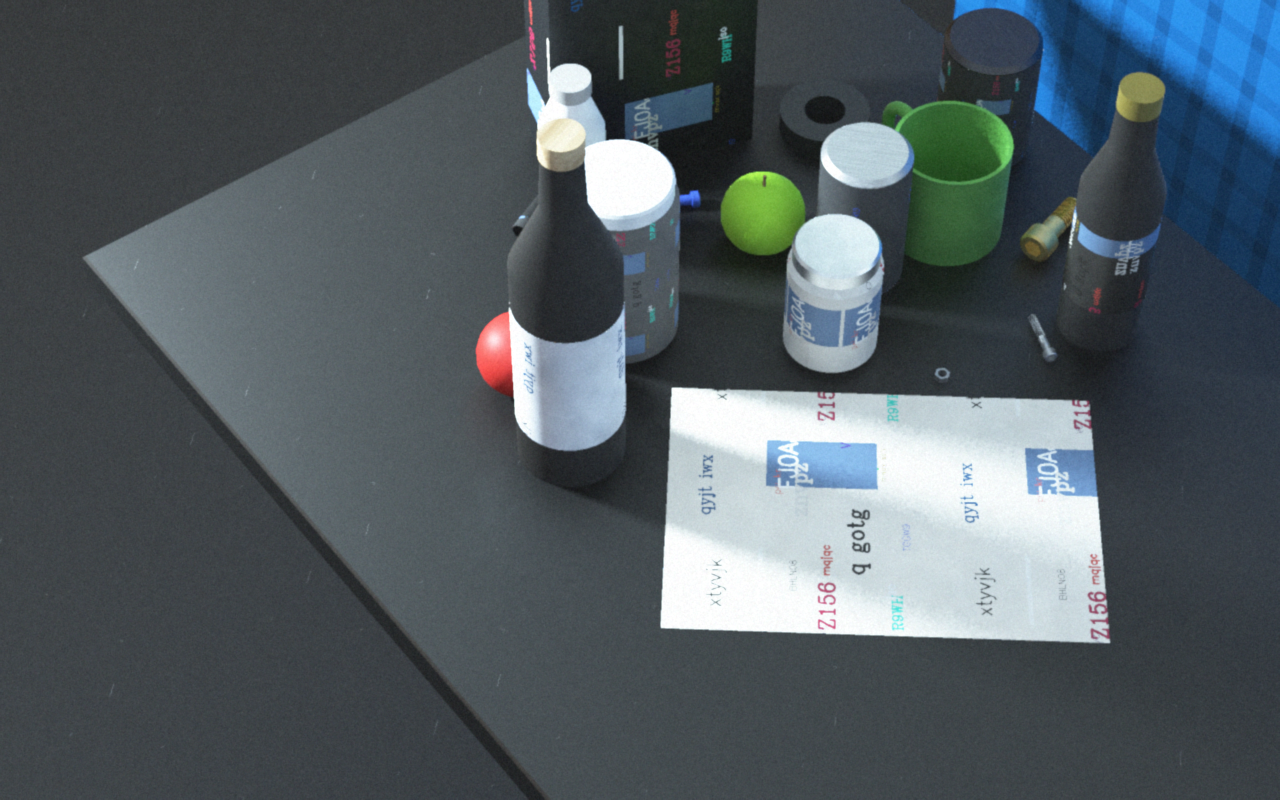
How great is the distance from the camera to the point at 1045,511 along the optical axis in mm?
1830

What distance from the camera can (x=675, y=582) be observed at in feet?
5.877

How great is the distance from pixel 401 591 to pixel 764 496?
0.259 m

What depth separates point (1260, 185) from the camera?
228.2 cm

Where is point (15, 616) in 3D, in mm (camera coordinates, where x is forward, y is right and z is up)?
(2835, -666, -231)

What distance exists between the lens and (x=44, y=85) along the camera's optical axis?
3.370 m

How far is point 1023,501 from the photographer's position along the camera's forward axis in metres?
1.835

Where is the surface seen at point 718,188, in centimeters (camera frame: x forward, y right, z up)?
(203.3, 6.0, 16.2)

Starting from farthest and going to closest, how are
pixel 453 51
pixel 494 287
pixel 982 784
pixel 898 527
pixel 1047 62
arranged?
pixel 453 51
pixel 1047 62
pixel 494 287
pixel 898 527
pixel 982 784

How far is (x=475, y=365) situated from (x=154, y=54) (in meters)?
1.627

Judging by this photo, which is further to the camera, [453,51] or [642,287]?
[453,51]

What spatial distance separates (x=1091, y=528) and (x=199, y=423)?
4.716ft

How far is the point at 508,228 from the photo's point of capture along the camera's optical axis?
2006 mm

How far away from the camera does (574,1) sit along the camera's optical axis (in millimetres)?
1899

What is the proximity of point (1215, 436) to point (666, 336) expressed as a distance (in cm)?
39.5

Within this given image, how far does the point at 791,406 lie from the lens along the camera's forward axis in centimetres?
189.1

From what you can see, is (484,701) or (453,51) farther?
(453,51)
